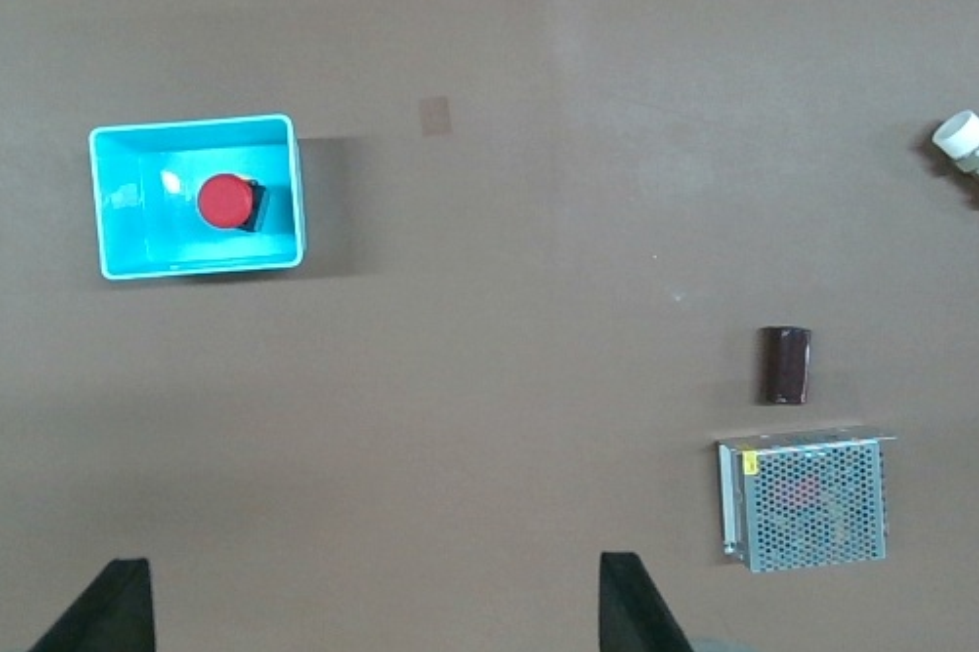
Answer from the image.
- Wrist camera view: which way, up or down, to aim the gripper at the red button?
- up
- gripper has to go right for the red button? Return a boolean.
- false
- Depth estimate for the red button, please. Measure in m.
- 0.527 metres
